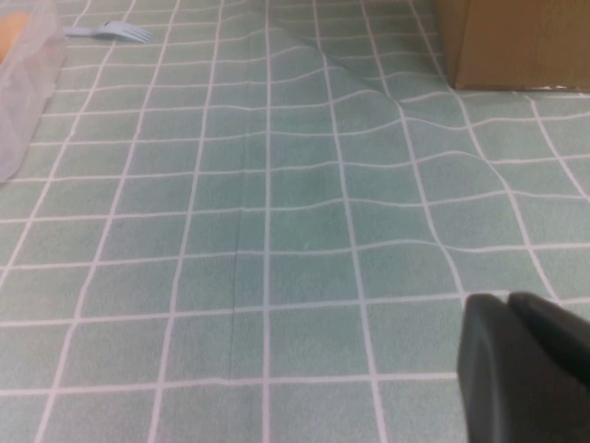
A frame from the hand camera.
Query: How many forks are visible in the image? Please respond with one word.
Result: One
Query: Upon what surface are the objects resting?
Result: A green cloth with white grid lines
Query: How far from the camera would you say the spot at pixel (135, 249) is, in cm? Number only.
Result: 31.8
Query: Order the spot at pixel (53, 138) and the spot at pixel (177, 418) by distance to the camera: which is closest?
Result: spot at pixel (177, 418)
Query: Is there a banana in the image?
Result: No, there is no banana visible in the image.
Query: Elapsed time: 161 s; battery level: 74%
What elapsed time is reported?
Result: The reported elapsed time is 161 s.
Query: I need to know: is the blue fork seen at (111, 32) over 30 cm from the camera?
Result: yes
